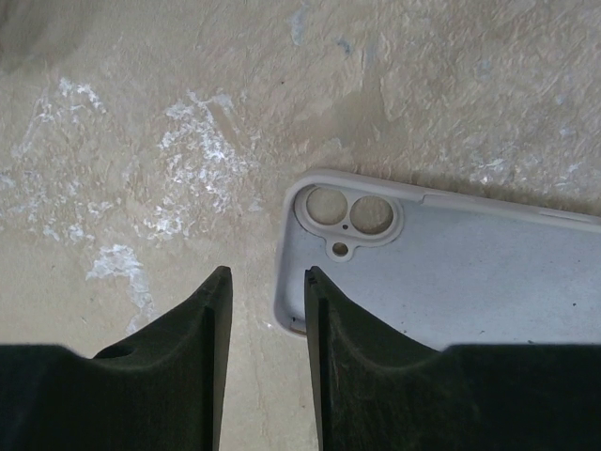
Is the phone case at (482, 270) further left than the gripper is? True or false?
false
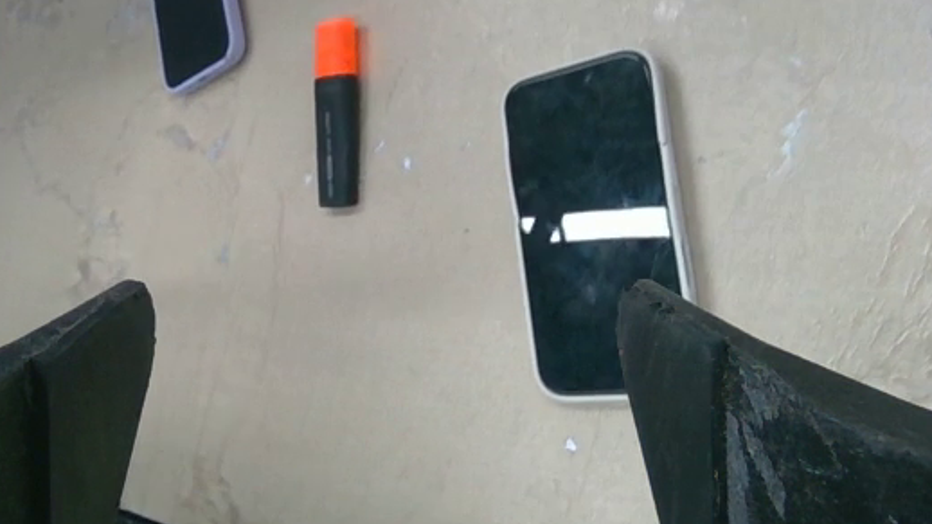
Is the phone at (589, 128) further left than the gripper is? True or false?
false
